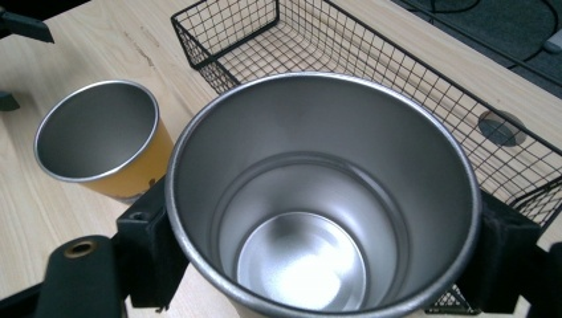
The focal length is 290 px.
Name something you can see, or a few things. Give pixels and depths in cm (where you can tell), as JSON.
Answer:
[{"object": "wire basket", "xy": [398, 73]}, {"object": "held cup", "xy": [318, 204], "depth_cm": 13.6}, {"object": "yellow cup", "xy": [100, 142], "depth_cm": 24.7}]

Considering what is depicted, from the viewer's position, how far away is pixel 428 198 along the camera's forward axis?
0.09m

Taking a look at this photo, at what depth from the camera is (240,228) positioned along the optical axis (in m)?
0.13

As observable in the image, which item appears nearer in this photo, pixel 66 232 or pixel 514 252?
pixel 514 252

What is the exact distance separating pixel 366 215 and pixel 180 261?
0.245 ft

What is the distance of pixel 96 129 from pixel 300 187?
7.86 inches

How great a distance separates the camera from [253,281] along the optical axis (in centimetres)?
12.0

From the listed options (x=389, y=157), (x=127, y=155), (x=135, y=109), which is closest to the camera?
(x=389, y=157)

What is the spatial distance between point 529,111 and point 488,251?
0.35m

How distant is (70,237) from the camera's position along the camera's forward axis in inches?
10.94

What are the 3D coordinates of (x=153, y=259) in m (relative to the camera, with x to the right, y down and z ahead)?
(-0.030, 0.024, 0.067)

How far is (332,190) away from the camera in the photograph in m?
0.13

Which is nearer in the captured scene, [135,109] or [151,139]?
[151,139]

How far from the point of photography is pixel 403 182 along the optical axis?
9.6 centimetres

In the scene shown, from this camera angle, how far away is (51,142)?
0.677 feet

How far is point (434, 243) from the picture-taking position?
0.08m

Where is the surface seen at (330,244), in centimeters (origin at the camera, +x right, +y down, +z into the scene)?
(2.3, 3.9, 13.0)

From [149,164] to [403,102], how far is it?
0.588ft
